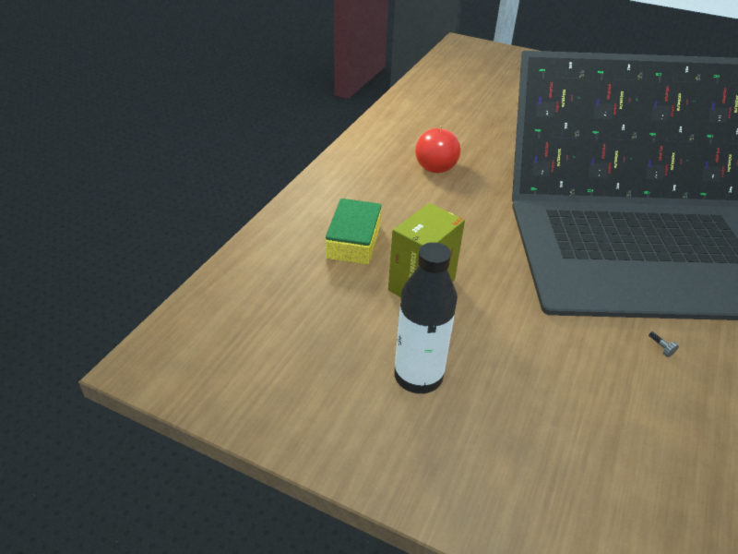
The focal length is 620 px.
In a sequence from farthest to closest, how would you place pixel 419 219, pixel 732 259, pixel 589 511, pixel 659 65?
pixel 659 65, pixel 732 259, pixel 419 219, pixel 589 511

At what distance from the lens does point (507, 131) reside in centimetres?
112.9

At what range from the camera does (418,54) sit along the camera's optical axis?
202.6cm

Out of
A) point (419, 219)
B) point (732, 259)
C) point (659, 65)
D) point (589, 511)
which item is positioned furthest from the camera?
point (659, 65)

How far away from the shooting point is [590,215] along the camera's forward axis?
92.0 centimetres

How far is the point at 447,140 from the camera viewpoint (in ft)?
3.19

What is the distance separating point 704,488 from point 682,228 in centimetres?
42.6

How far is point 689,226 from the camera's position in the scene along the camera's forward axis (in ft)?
2.98

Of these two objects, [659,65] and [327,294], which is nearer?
[327,294]

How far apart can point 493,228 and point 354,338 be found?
0.30m

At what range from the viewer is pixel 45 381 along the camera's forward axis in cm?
182.2

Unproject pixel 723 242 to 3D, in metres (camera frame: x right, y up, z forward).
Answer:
(0.502, 0.049, 0.882)

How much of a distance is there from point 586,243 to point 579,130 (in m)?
0.18

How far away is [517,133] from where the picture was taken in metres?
0.93

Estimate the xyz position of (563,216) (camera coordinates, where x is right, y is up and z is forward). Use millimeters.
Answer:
(286, 89, 916)

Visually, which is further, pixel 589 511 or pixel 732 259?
pixel 732 259

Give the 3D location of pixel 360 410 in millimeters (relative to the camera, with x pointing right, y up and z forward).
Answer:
(-9, -142, 663)

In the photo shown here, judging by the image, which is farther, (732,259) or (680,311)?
(732,259)

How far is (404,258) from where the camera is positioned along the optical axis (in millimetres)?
751

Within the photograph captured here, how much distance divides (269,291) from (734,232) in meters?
0.67

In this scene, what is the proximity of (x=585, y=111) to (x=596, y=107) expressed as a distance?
17 millimetres

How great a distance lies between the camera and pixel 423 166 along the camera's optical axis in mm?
998

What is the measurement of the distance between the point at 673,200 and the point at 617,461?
0.49 metres
